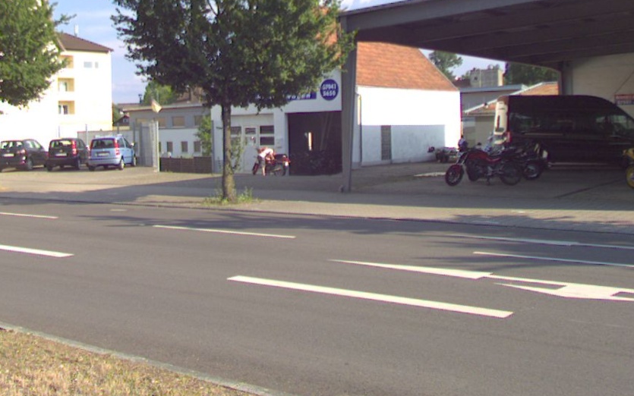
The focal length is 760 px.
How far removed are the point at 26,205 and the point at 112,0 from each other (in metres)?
6.12

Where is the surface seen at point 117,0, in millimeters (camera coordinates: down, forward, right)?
(-4981, 18882, -5182)

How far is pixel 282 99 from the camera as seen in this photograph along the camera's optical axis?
19395 millimetres

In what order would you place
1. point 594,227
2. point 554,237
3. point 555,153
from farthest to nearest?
point 555,153 → point 594,227 → point 554,237

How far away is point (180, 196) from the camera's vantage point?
2162cm

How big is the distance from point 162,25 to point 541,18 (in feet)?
34.9

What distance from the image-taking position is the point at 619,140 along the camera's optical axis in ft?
93.3

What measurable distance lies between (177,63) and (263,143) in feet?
66.0

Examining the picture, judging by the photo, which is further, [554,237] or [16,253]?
[554,237]

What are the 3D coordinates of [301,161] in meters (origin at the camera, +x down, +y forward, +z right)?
(-1.76, 37.93, -0.90)

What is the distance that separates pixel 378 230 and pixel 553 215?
4.20 m

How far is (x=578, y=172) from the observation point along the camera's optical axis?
94.8 ft

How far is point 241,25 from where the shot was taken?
19845 millimetres

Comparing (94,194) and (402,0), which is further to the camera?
(94,194)

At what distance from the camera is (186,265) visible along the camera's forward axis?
950cm

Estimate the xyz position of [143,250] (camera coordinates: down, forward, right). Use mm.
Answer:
(760, 10864, -2526)

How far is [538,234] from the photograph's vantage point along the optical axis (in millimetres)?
12961

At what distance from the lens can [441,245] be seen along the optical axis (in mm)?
11714

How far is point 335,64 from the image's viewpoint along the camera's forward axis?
18274 millimetres

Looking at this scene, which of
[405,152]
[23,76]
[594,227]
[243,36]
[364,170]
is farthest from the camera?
[405,152]

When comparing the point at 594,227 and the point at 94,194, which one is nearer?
the point at 594,227

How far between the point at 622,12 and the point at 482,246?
12.3 meters

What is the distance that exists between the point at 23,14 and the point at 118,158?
32.5 ft
